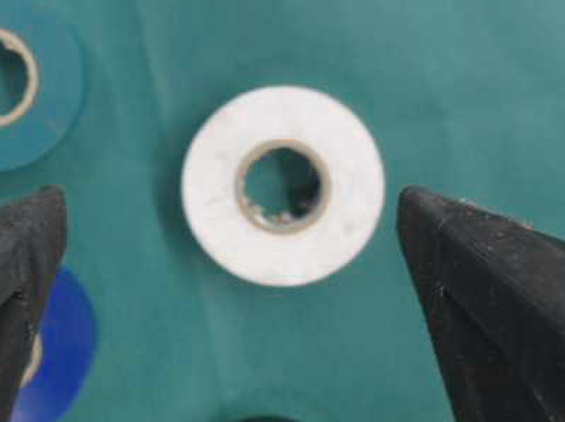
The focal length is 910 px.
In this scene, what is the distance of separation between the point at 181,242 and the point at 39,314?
22.4 centimetres

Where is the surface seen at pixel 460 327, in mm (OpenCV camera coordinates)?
(27, 18, 142)

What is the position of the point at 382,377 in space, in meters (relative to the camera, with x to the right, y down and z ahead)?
(0.041, 0.069, 0.381)

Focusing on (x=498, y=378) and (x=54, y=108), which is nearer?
(x=498, y=378)

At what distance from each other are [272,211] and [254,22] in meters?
0.077

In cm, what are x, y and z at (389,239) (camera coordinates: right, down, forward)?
(4.3, 1.2, 37.4)

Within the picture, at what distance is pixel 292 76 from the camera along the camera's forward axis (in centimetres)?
36.4

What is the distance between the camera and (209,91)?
36.2cm

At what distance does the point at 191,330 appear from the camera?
374 mm

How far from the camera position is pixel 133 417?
377 millimetres

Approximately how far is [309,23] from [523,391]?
0.251 m

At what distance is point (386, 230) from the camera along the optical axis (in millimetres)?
374

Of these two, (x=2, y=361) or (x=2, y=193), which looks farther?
(x=2, y=193)

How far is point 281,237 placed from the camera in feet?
1.157

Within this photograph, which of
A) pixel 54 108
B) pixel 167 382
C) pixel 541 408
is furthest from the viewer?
pixel 167 382

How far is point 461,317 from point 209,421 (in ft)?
0.835

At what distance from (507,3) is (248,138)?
0.388ft

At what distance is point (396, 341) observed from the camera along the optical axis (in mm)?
380

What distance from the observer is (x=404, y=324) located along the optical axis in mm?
379

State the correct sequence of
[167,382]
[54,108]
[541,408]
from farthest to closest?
1. [167,382]
2. [54,108]
3. [541,408]

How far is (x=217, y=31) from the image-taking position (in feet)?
1.180

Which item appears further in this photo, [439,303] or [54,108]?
[54,108]
